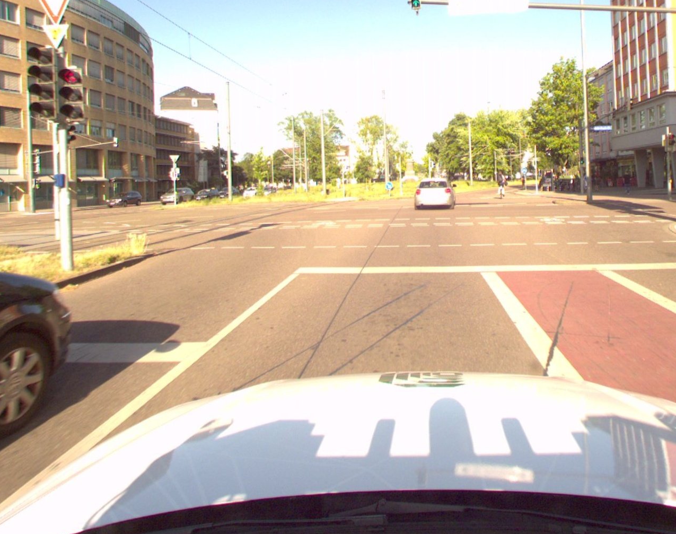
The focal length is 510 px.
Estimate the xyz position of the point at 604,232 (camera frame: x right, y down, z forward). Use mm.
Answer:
(6790, -817, 12307)

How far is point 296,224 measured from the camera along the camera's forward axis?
17.6 metres

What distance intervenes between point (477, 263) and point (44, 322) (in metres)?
6.48

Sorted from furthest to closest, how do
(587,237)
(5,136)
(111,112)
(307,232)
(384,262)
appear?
(111,112), (5,136), (307,232), (587,237), (384,262)

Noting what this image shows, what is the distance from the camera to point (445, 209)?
72.2ft

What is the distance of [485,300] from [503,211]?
14.2 m

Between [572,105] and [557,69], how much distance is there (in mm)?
5757

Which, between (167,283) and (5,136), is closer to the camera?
(167,283)

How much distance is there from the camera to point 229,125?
158 ft

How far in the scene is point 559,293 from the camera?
6407 mm

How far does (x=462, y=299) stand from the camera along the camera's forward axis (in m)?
6.41

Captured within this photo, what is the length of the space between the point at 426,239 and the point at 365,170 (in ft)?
157

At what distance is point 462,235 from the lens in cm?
1266

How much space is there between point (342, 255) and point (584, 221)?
8771 mm

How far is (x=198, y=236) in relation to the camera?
1497 centimetres

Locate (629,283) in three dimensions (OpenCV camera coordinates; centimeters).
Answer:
(403, 26, 673)

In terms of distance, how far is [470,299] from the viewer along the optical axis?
636cm

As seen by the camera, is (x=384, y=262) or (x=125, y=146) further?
(x=125, y=146)

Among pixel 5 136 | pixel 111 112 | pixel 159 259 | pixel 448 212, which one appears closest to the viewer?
pixel 159 259

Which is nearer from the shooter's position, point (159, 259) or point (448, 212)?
point (159, 259)

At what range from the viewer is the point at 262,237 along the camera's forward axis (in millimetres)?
13783

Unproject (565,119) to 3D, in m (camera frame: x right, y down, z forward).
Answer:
(23.87, -14.92, 49.33)

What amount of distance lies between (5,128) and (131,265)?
54.7 m
